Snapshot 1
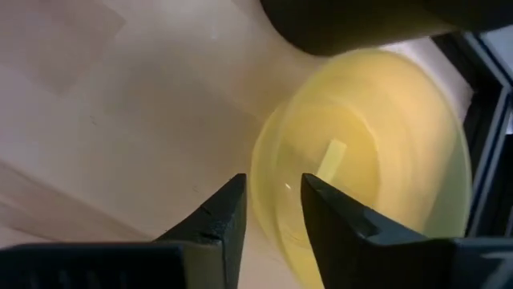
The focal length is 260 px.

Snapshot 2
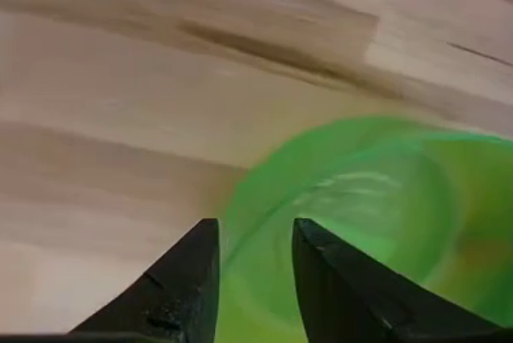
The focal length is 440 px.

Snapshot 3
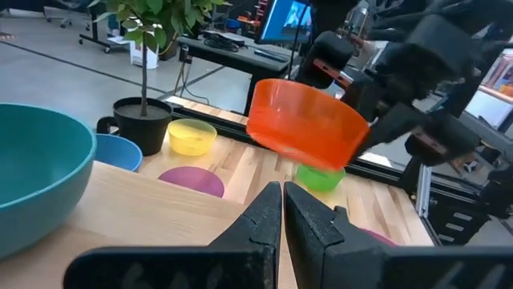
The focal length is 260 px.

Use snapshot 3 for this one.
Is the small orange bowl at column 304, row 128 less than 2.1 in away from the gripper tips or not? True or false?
False.
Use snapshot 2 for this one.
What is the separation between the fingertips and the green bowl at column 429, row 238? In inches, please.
About 3.2 in from the green bowl at column 429, row 238.
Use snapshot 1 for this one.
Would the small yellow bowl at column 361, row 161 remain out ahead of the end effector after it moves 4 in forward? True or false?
False.
